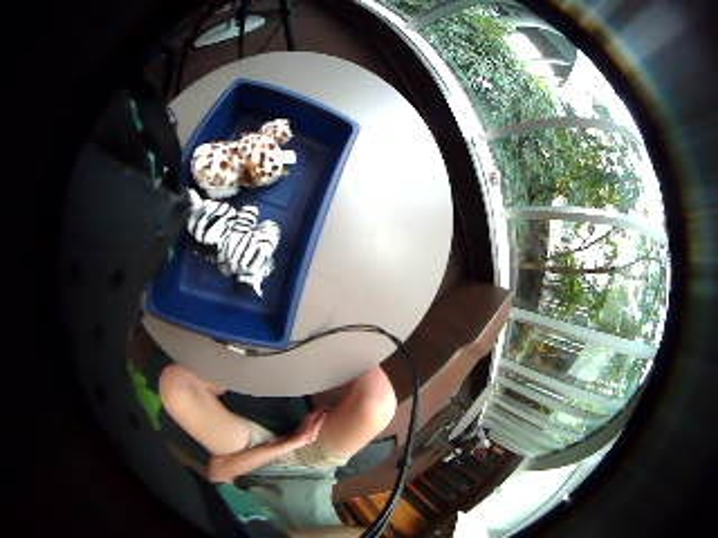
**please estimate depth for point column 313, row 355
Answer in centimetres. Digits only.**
35.4

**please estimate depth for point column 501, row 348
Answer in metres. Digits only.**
1.684

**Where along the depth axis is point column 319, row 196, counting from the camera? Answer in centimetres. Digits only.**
26.2

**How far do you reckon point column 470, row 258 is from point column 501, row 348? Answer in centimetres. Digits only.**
148.4

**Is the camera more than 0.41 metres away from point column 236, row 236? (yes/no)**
No

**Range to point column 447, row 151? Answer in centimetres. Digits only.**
111.1

